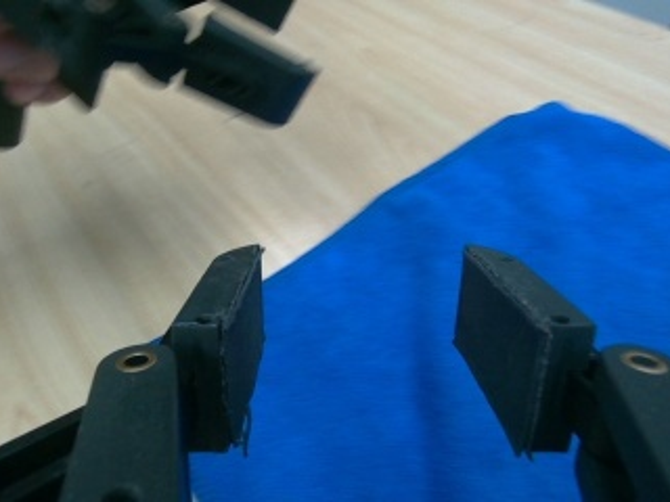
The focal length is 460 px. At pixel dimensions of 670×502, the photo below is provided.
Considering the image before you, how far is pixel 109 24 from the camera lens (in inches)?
5.02

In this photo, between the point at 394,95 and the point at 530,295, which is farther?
the point at 394,95

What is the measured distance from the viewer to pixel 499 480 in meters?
0.154

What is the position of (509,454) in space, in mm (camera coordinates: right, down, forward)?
(61, 71, 160)

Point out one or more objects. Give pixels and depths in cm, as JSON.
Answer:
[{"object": "cloth", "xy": [591, 241], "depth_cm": 22.0}]

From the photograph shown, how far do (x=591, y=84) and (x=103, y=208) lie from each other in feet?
1.035

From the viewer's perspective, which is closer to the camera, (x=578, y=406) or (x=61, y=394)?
(x=578, y=406)

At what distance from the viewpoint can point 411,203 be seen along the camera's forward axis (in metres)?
0.239

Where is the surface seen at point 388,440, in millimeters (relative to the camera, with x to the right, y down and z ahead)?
(19, 68, 164)

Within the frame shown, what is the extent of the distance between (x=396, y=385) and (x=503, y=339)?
0.102 m

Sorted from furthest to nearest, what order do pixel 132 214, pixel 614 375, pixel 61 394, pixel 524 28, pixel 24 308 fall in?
1. pixel 524 28
2. pixel 132 214
3. pixel 24 308
4. pixel 61 394
5. pixel 614 375

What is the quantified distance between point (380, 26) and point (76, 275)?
0.290 m

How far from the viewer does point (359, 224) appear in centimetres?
23.3

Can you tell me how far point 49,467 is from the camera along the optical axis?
0.193ft

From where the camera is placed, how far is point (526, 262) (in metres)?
0.214

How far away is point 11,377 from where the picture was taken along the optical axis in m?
0.189

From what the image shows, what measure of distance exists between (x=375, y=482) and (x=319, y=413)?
32 millimetres

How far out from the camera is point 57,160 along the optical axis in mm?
277
